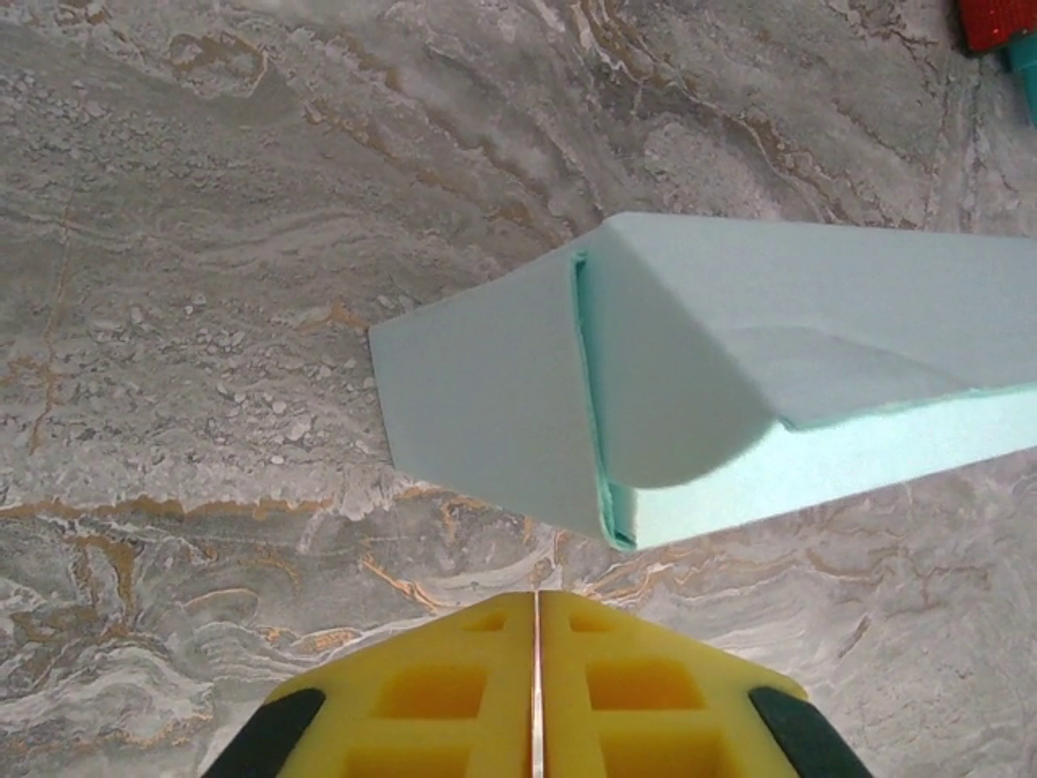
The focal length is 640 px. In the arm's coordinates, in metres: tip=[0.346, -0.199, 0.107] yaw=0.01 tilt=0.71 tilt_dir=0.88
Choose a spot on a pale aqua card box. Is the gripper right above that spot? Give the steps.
Pale aqua card box: pixel (678, 376)
Where the gripper would land: (375, 541)
Gap right in the image ≈ 0.005 m
Gap up in the image ≈ 0.035 m
Image right, in the arm's axes = (cos(yaw), sin(yaw)) = (cos(0.01), sin(0.01)) = (1.000, 0.010)
Image up, in the arm's axes = (-sin(yaw), cos(yaw)) = (-0.010, 1.000)
Move = gap right * image right + gap up * image up = 0.005 * (1.000, 0.010) + 0.035 * (-0.010, 1.000) = (0.005, 0.035) m
New position = tip + move = (0.346, -0.199) + (0.005, 0.035) = (0.351, -0.164) m
Length of the move = sqrt(0.005^2 + 0.035^2) = 0.035 m
Lined up (within 0.02 m)? 0.035 >= 0.02, so no
